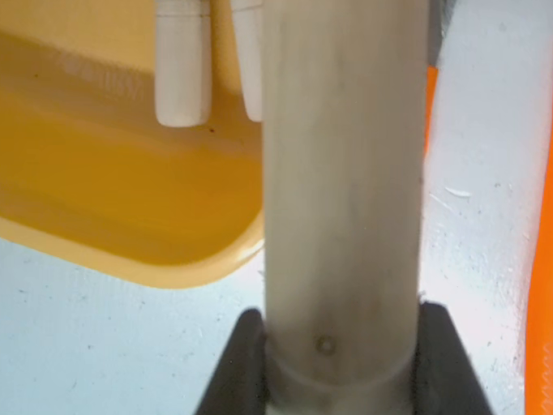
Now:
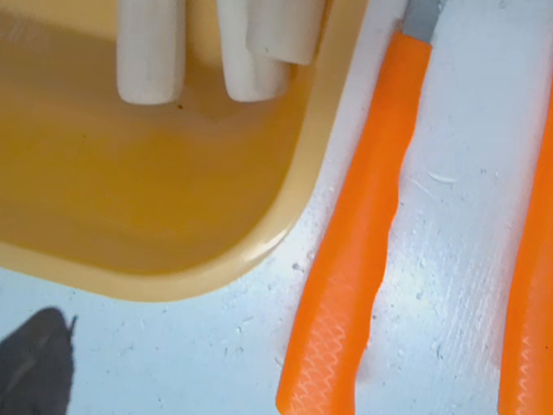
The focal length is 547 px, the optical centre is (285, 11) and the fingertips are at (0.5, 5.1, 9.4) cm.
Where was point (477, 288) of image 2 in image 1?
[501, 299]
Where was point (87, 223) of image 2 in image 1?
[129, 225]
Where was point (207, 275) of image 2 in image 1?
[214, 265]
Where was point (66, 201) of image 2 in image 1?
[114, 208]
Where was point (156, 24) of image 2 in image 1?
[185, 59]
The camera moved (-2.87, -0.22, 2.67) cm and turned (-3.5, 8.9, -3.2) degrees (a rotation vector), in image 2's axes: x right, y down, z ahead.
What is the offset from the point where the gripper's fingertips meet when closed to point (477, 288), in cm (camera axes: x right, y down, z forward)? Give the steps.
Match in image 1: (501, 299)
Lens distortion: small
Corrected for the turn = (501, 299) rotated by (3.5, -8.9, 3.2) degrees = (389, 255)
Parallax in x = 389 - 477 = -88 px
Pixels from centre = 389 - 285 = 104 px
Depth = (focal length * move right - pixels from centre * move ahead) / parallax = (547 * (-2.87) - 104 * 2.67) / (-88) = (-1569.89 - 277.68) / (-88) = -1847.57 / (-88) = 21.0 cm
Right of the camera: about 7.3 cm
Down from the camera: about 9.9 cm
Offset = (right, down, depth) - fingertips = (7.3, 9.9, 21.0) - (0.5, 5.1, 9.4) = (6.8, 4.8, 11.6) cm
Between the fingers? no
